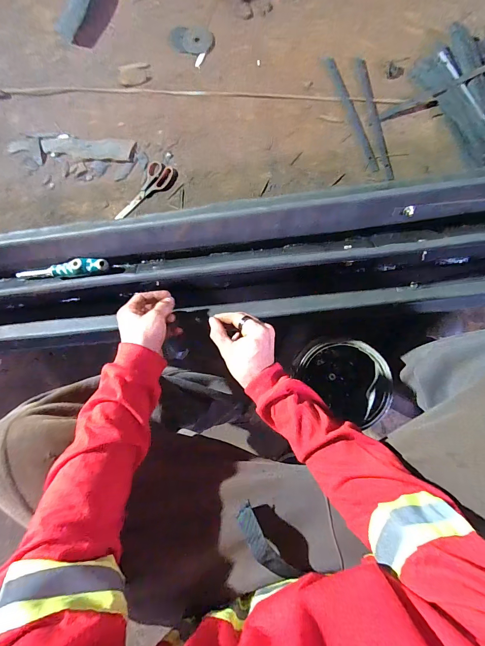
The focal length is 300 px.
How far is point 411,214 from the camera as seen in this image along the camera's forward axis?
0.450 metres

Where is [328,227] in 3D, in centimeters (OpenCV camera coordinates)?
(13.4, -14.9, 46.8)

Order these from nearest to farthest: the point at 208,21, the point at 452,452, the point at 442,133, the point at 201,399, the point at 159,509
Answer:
the point at 452,452 < the point at 159,509 < the point at 201,399 < the point at 442,133 < the point at 208,21

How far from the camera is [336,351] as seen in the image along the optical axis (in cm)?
71.2

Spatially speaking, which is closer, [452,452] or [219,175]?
[452,452]

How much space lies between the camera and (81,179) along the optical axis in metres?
0.851

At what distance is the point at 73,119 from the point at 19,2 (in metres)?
0.442

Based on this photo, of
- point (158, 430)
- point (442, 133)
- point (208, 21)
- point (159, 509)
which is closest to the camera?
point (159, 509)

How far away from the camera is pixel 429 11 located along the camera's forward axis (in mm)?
768

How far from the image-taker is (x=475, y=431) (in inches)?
11.85

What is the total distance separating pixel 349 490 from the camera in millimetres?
324

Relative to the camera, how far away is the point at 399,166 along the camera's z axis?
0.780m

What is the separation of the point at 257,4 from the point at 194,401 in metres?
1.071

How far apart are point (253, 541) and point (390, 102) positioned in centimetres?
98.1

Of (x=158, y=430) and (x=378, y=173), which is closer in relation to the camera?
(x=158, y=430)

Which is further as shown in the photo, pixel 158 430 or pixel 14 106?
pixel 14 106

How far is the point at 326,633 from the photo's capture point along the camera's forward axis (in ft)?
0.725

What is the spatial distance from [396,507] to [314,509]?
117 mm

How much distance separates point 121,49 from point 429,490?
1222mm

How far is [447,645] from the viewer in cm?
20.0

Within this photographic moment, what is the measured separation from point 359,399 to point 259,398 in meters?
0.390

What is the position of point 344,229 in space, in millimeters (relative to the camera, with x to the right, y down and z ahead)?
(159, -146, 469)

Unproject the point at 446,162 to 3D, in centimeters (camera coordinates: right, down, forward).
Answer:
(49.7, -39.2, 73.4)
